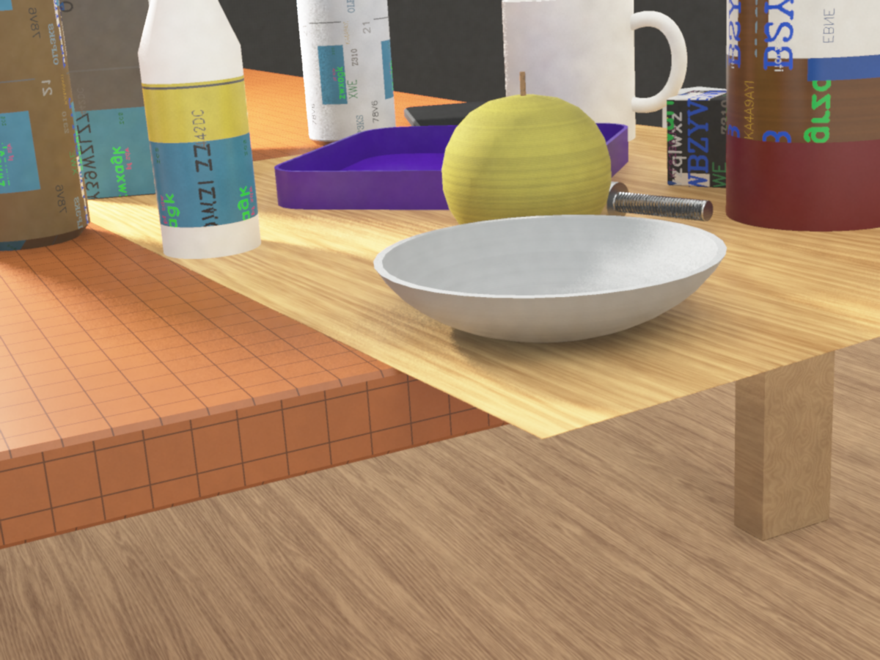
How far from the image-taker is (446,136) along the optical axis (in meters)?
0.821

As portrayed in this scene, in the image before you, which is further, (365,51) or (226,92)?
(365,51)

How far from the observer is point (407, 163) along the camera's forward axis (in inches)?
31.14

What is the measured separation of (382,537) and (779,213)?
5.829ft

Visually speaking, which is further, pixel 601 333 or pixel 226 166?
pixel 226 166

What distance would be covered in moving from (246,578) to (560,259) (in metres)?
1.759

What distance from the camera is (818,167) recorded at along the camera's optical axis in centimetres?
54.5

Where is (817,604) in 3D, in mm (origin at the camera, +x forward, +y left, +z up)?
(1942, -596, -434)

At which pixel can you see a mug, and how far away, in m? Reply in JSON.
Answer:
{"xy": [586, 55], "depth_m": 0.811}

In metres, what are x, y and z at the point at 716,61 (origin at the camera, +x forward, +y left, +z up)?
(4.700, -1.055, 1.027)

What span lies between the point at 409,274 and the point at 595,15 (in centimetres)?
41.0

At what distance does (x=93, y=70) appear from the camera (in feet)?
2.397

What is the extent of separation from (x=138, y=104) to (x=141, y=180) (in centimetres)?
4.6

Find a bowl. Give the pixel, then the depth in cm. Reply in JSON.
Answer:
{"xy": [550, 270], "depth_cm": 48.5}

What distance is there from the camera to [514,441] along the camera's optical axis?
2.669 meters

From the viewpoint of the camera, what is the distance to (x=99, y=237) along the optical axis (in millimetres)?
640

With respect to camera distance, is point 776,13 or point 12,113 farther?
point 12,113

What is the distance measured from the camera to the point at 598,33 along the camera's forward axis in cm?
80.9

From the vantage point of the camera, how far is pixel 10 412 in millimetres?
386
